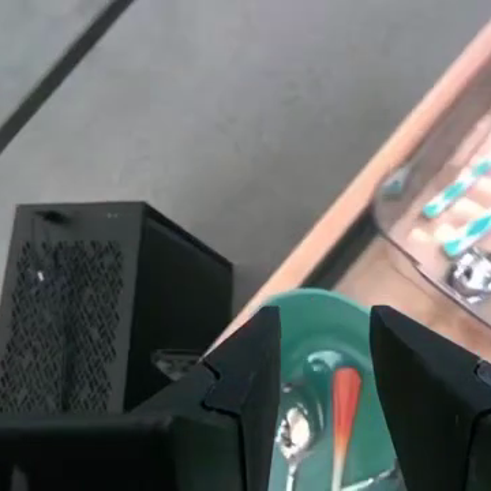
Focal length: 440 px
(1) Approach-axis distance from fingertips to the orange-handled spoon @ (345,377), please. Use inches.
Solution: 7.6 inches in the pointing direction.
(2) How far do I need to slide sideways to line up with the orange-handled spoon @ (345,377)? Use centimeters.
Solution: Roughly 3.6 centimeters right for the orange-handled spoon @ (345,377).
